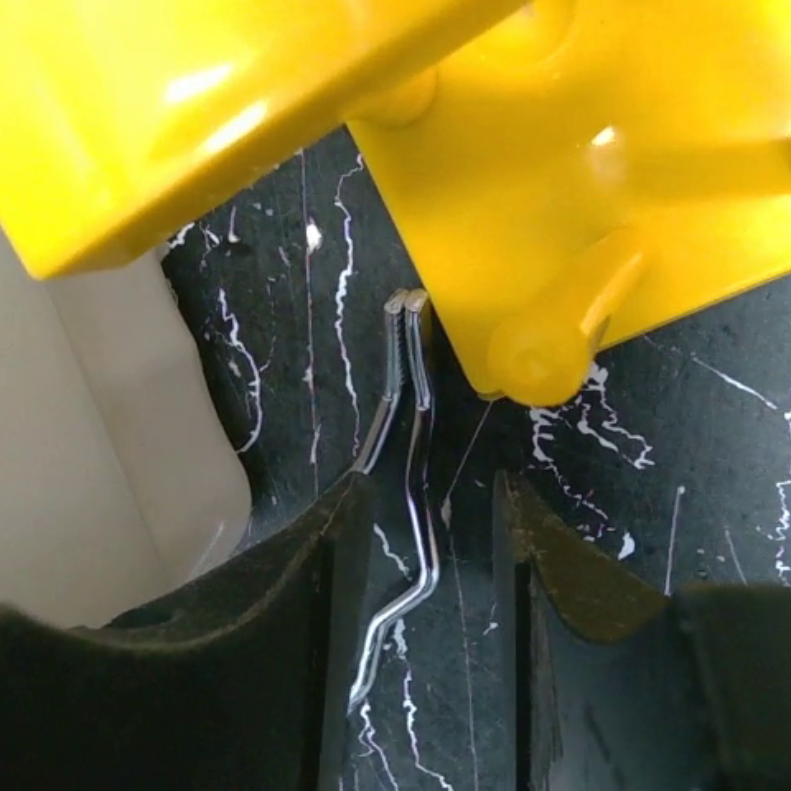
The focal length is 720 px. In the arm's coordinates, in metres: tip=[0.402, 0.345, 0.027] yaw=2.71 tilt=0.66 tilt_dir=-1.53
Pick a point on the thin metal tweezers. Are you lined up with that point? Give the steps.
Thin metal tweezers: at (409, 305)
Going straight down, the gripper lands at: (441, 474)
Error right in the image ≈ -0.004 m
Error up in the image ≈ 0.038 m
Image right, in the arm's axes = (cos(yaw), sin(yaw)) = (cos(2.71), sin(2.71)) = (-0.908, 0.418)
Image up, in the arm's axes = (-sin(yaw), cos(yaw)) = (-0.418, -0.908)
Move = error right × image right + error up × image up = -0.004 × (-0.908, 0.418) + 0.038 × (-0.418, -0.908) = (-0.012, -0.036) m
Goal = tip + move = (0.402, 0.345) + (-0.012, -0.036) = (0.390, 0.309) m
Distance to move = √((-0.012)² + (-0.036)²) = 0.038 m
Lined up (within 0.02 m)? 0.038 ≥ 0.02, so no
